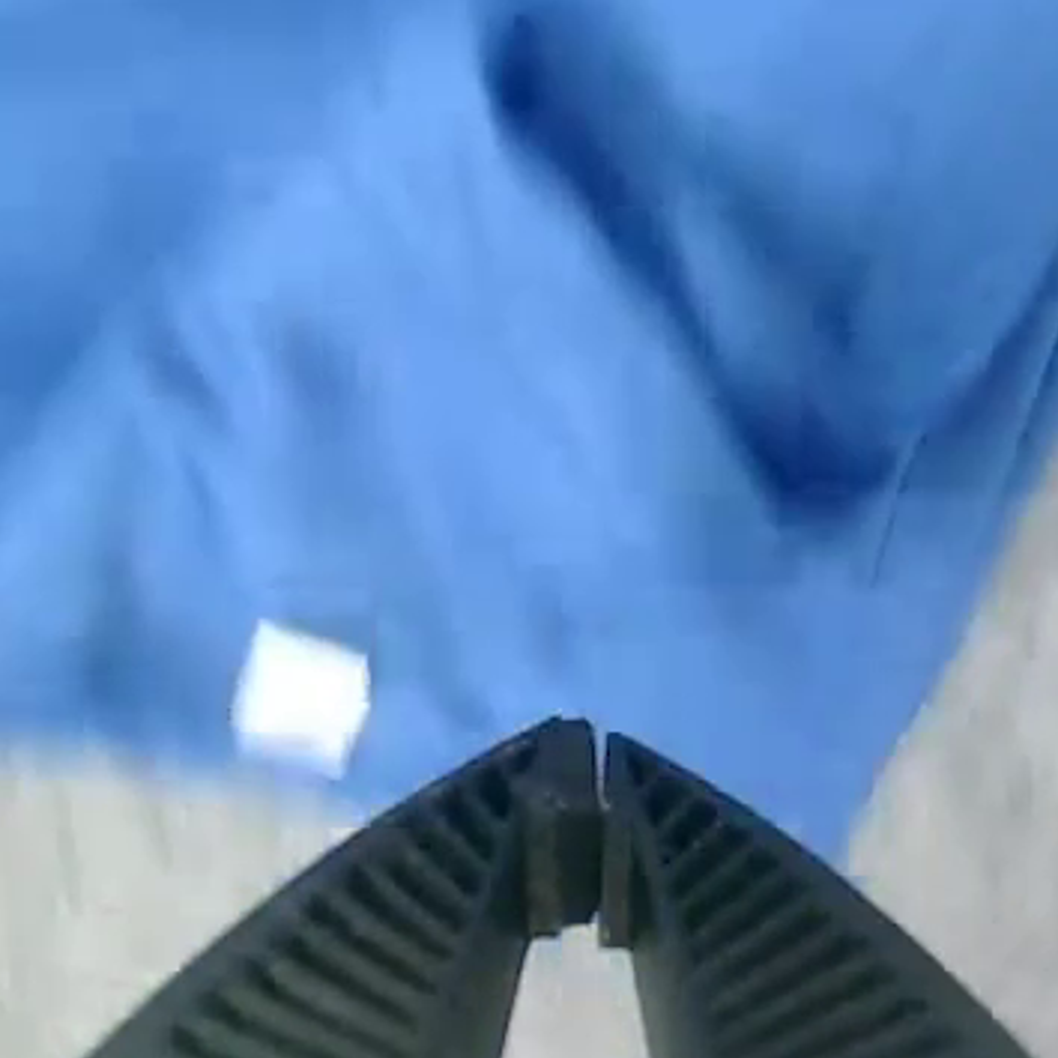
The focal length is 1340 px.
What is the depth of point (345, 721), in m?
0.181
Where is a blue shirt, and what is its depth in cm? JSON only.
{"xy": [452, 216], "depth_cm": 15.7}
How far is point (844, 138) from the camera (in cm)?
14.8
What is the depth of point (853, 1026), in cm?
9.2
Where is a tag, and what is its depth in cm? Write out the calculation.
Pixel: (303, 691)
Opposite edges: (240, 681), (364, 715)
Apparent size = √((364 − 240)² + (715 − 681)²) = 129 px
Physical size ≈ 1.7 cm
Distance from the camera = focal length × physical size ÷ apparent size = 1340 × 1.7 ÷ 129 = 17.7 cm
